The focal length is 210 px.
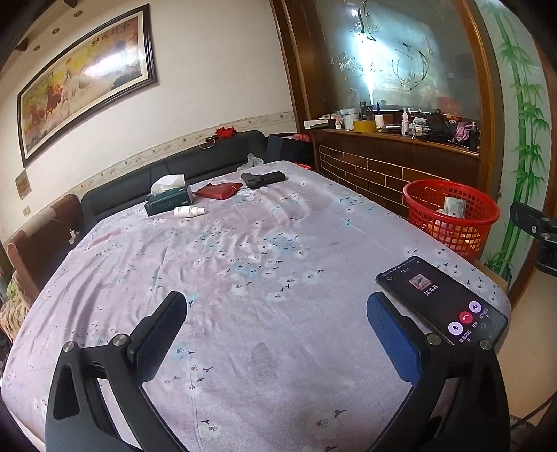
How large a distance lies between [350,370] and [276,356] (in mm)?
68

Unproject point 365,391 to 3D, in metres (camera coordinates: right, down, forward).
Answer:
(0.070, 0.128, 0.124)

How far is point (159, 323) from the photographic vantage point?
7.5 cm

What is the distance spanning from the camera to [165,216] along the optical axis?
21.15 inches

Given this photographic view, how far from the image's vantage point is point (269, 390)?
0.143 metres

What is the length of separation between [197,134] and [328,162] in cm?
115.6

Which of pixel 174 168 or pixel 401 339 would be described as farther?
pixel 174 168

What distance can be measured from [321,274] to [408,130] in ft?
2.330

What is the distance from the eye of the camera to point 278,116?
1758 mm

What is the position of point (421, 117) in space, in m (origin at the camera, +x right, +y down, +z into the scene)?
(0.594, -0.470, 0.641)

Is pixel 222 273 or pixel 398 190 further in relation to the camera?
pixel 398 190

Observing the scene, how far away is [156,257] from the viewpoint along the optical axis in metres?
0.367

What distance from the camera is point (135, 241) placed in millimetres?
445

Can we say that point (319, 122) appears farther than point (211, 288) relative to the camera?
Yes

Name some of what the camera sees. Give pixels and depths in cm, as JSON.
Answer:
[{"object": "white bottle", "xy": [189, 210], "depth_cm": 49.9}, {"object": "floral tablecloth", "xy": [243, 250], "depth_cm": 33.7}, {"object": "dark sofa", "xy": [173, 167], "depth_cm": 148.5}, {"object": "wooden counter", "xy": [400, 153], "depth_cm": 66.7}, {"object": "red pouch", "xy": [218, 190], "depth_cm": 60.3}, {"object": "tissue box", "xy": [170, 201], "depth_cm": 56.0}]

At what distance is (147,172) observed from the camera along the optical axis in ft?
4.757

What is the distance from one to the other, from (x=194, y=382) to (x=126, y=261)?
333 millimetres

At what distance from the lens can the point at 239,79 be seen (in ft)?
4.985
